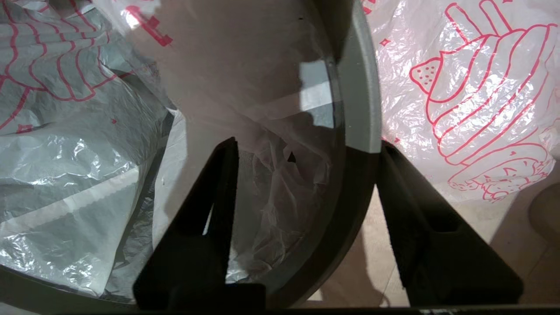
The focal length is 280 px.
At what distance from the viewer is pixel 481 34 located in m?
0.249

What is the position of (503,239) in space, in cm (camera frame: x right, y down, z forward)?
(43.6, 15.6, 53.9)

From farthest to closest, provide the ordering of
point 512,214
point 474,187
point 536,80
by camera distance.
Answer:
point 512,214, point 474,187, point 536,80

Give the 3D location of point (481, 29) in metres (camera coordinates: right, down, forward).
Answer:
(0.182, -0.116, 0.249)

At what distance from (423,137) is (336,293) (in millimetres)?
428

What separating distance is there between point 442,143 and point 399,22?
0.126 meters

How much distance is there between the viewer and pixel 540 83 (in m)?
0.248

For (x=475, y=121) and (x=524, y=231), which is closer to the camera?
(x=475, y=121)

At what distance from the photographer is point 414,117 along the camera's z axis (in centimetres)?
27.9

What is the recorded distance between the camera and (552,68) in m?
0.251

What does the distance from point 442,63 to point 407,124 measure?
6.3 centimetres

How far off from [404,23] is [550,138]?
0.614ft

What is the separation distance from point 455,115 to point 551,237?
422 mm

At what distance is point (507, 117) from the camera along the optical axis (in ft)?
0.855

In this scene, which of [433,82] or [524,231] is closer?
[433,82]

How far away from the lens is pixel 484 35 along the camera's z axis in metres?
0.249

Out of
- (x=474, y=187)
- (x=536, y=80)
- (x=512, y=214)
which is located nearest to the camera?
(x=536, y=80)

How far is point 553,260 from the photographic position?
56.5 centimetres

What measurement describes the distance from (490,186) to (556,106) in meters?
0.111

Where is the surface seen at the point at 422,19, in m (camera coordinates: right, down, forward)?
(0.131, -0.127, 0.254)

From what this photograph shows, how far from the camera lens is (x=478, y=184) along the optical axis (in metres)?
0.328

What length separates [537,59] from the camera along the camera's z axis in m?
0.246

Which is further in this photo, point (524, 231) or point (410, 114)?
point (524, 231)
